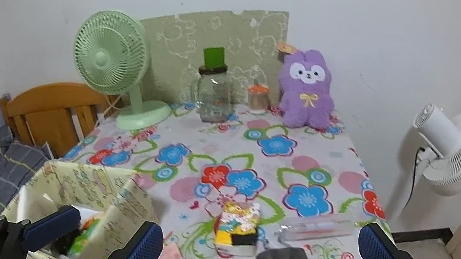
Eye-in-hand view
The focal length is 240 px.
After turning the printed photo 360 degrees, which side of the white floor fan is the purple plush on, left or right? Left
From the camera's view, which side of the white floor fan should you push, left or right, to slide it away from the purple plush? Left
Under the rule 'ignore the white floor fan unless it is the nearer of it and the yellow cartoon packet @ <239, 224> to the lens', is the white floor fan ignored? Yes
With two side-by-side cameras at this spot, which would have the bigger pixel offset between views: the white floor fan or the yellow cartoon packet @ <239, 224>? The yellow cartoon packet
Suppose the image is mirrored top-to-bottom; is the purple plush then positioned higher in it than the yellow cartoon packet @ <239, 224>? No
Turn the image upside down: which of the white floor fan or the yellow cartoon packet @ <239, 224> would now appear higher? The yellow cartoon packet
